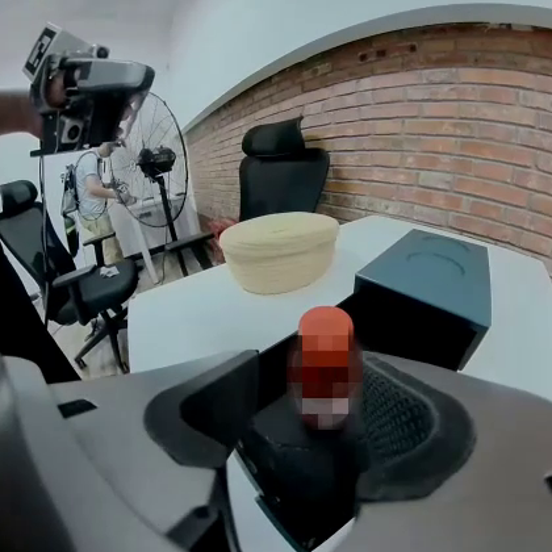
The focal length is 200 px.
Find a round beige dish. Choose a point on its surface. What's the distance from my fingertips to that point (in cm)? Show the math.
Where the fingertips would meet: pixel (292, 354), depth: about 10.7 cm
Round beige dish: pixel (276, 253), depth: about 28.7 cm
Forward = object depth - fingertip depth = 28.7 - 10.7 = 18.0 cm
Right of the fingertips: about -3.4 cm
Down from the fingertips: about -6.4 cm
Distance = sqrt(forward^2 + right^2 + down^2) = sqrt(18.0^2 + (-3.4)^2 + (-6.4)^2) = 19.4 cm
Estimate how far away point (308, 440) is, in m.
0.129
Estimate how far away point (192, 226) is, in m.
2.478
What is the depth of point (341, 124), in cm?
73.6
